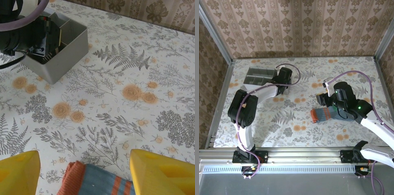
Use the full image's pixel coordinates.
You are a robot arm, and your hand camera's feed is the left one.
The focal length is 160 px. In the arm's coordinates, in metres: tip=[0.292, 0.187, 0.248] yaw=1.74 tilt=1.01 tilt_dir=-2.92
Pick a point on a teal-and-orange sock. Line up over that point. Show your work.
Teal-and-orange sock: pixel (94, 183)
Going straight down, the gripper lands at: (94, 184)
Error right in the picture ~ 0.001 m
Error up in the picture ~ 0.001 m
Picture right, in the arm's axes = (cos(yaw), sin(yaw)) = (cos(1.74), sin(1.74)) = (-0.168, 0.986)
Picture up, in the arm's axes = (-sin(yaw), cos(yaw)) = (-0.986, -0.168)
Move = error right * picture right + error up * picture up = 0.001 * (-0.168, 0.986) + 0.001 * (-0.986, -0.168) = (-0.001, 0.001) m
New position = tip + move = (0.292, 0.187) + (-0.001, 0.001) = (0.291, 0.188) m
Length of the move = sqrt((-0.001)**2 + 0.001**2) = 0.001 m
Lined up already (within 0.02 m)? 0.001 < 0.02, so yes
